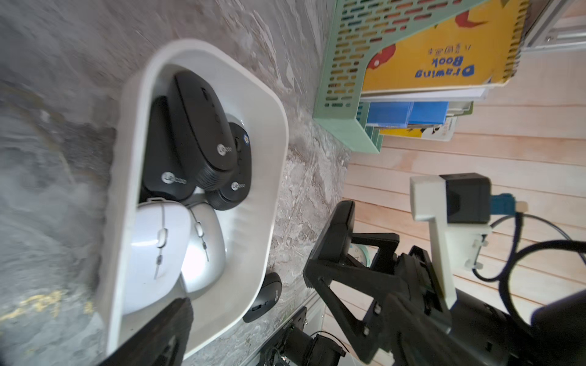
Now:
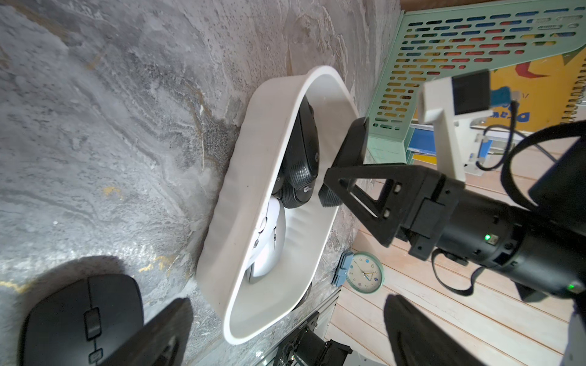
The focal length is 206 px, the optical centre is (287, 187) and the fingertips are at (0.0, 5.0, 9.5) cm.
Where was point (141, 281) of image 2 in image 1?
[8, 330]
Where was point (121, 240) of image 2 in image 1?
out of view
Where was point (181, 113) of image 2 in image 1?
[8, 123]
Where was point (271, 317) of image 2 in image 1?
[207, 335]
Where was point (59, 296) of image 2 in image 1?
out of view
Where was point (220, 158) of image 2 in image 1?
[99, 169]
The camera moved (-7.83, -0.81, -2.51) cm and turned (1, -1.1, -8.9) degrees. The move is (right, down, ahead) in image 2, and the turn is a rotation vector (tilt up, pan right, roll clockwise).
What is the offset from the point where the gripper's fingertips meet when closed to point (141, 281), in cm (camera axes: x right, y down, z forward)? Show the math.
Same point in image 1: (8, 330)
Lens distortion: small
Corrected for the turn = (8, 330) rotated by (-1, 1.1, 8.9) degrees = (-2, 287)
Shift in x = -2 - 141 = -143 px
Pixels from centre = -2 - 287 = -289 px
Depth = (focal length * move right - pixels from centre * move ahead) / shift = (206 * (-7.83) - (-289) * (-2.51)) / (-143) = (-1612.98 - 725.39) / (-143) = -2338.37 / (-143) = 16.4 cm
Right of the camera ≈ -11.7 cm
Down from the camera ≈ 7.1 cm
Offset = (right, down, depth) - fingertips = (-11.7, 7.1, 16.4) - (0.0, 5.0, 9.5) = (-11.7, 2.1, 6.9) cm
Between the fingers? no
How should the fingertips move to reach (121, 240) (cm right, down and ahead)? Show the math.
Same point in image 1: out of view, so can't triangulate
Depth ≈ 14.4 cm
Right of the camera ≈ -11.7 cm
Down from the camera ≈ 3.5 cm
Offset = (right, down, depth) - fingertips = (-11.7, 3.5, 14.4) - (0.0, 5.0, 9.5) = (-11.7, -1.5, 4.9) cm
Between the fingers? no
